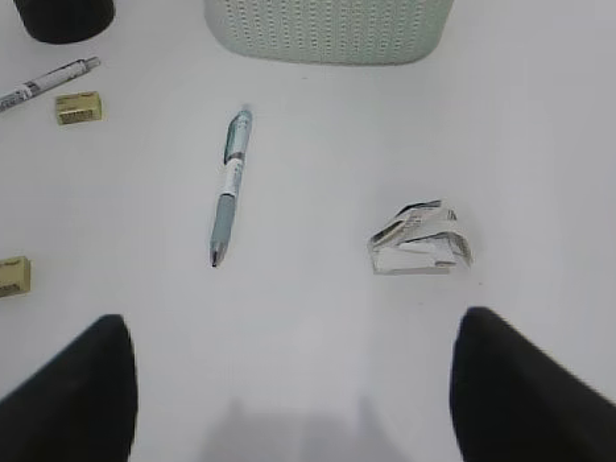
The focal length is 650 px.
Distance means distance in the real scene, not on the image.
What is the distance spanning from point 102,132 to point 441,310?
27.4 centimetres

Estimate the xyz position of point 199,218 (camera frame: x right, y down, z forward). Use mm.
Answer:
(-71, -8, 423)

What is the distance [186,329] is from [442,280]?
0.15 m

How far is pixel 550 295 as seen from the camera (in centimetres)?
38.4

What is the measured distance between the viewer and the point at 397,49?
50.0 cm

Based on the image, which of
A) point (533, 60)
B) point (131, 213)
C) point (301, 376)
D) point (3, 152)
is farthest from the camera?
point (533, 60)

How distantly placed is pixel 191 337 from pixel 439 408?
0.468ft

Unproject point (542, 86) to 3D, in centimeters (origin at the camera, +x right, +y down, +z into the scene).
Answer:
(17.8, -11.0, 49.4)

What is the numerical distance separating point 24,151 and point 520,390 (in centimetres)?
44.6

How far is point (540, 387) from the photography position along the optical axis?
90 millimetres

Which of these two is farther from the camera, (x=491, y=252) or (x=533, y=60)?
(x=533, y=60)

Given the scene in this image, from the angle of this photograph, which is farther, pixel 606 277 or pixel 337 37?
pixel 337 37

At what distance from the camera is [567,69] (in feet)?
1.66

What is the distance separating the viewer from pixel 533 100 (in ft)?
1.59

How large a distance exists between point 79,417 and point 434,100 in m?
0.43

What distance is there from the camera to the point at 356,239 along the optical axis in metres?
0.41

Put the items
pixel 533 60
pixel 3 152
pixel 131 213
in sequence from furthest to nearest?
pixel 533 60 > pixel 3 152 > pixel 131 213

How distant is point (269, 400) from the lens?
1.142 ft

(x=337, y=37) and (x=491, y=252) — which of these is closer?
(x=491, y=252)

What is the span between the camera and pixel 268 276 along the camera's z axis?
0.40m

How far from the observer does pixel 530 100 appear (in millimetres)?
485

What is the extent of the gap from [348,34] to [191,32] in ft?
0.46

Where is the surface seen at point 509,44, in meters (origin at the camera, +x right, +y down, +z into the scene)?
(0.163, -0.151, 0.525)
